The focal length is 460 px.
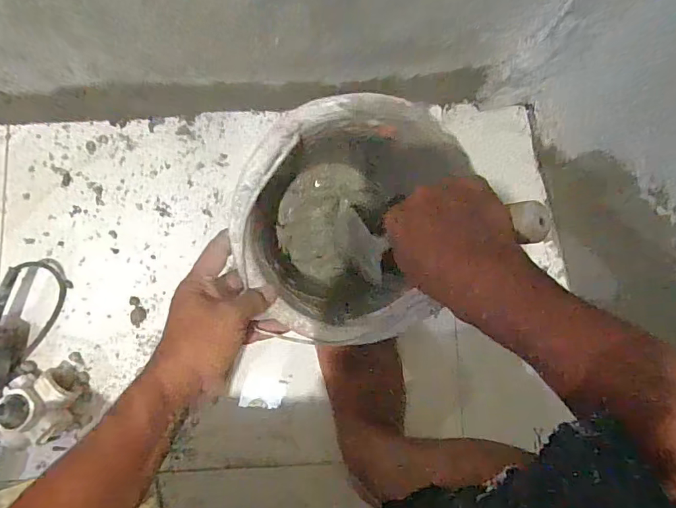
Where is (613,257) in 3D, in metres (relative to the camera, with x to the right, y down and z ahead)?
(0.325, 0.004, 0.545)

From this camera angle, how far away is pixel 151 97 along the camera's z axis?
1.948 ft

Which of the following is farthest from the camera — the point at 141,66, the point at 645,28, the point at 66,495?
the point at 141,66

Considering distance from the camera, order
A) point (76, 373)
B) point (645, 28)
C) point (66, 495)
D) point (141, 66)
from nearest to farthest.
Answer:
point (66, 495) < point (645, 28) < point (141, 66) < point (76, 373)

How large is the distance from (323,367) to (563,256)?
36.3 centimetres

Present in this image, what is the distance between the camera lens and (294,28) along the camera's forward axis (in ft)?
1.573

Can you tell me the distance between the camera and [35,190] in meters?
0.611

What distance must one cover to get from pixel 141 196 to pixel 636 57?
23.48 inches

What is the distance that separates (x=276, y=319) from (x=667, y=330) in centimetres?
40.4

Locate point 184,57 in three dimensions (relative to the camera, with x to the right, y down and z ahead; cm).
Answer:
(-17.1, -21.8, 51.2)

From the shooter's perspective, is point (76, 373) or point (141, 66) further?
point (76, 373)

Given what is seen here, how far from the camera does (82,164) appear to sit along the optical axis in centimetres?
61.6

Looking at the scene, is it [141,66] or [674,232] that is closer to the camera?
[674,232]

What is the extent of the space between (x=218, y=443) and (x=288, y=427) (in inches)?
3.51

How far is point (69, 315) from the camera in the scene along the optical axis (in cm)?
59.4

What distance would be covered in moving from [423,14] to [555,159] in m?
0.275

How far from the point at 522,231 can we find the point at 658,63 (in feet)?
0.808

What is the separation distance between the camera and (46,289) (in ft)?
1.941

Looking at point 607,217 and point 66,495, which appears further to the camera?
point 607,217

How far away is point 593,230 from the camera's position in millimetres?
571

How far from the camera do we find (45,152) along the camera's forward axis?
24.20 inches

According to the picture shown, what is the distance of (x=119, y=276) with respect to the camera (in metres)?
0.606

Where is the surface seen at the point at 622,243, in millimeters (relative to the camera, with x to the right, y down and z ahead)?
(325, -12, 526)
